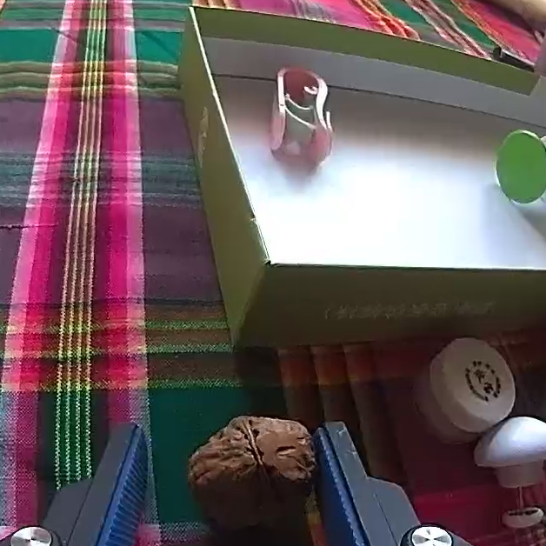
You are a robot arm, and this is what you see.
Q: With +z pointing forward from the camera, does the pink clip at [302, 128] have the lesser z coordinate compared with the walnut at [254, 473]?
A) no
B) yes
A: A
Q: Relative to the pink clip, does the walnut belong to the foreground or the background of the shot?
A) the foreground
B) the background
A: A
